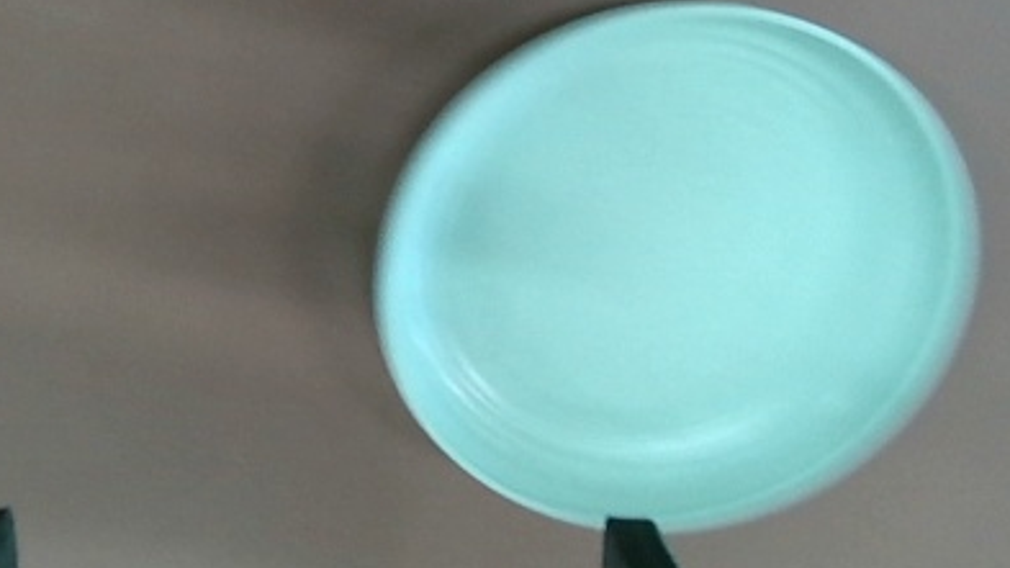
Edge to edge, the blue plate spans twenty centimetres.
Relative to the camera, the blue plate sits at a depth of thirty-six centimetres.
